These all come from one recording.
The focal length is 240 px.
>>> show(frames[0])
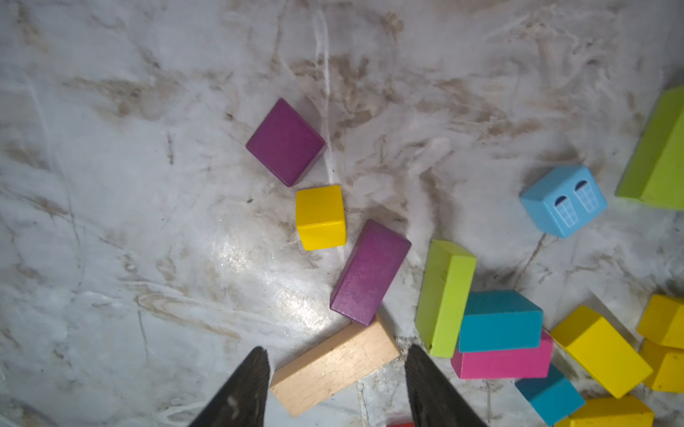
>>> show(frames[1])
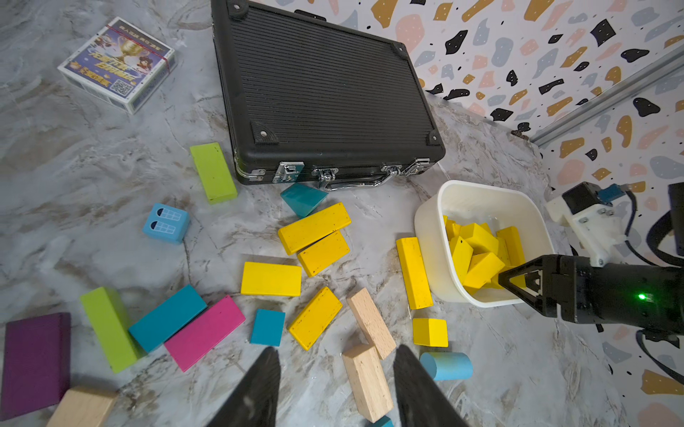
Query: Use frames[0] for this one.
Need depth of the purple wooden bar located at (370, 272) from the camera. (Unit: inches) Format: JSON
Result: {"result_in": 5.8}
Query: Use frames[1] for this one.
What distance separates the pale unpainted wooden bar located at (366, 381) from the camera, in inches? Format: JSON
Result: {"result_in": 9.5}
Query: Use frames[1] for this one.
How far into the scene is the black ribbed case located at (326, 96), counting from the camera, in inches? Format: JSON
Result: {"result_in": 11.6}
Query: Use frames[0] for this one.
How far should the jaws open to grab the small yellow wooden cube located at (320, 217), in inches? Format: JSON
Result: {"result_in": 1.1}
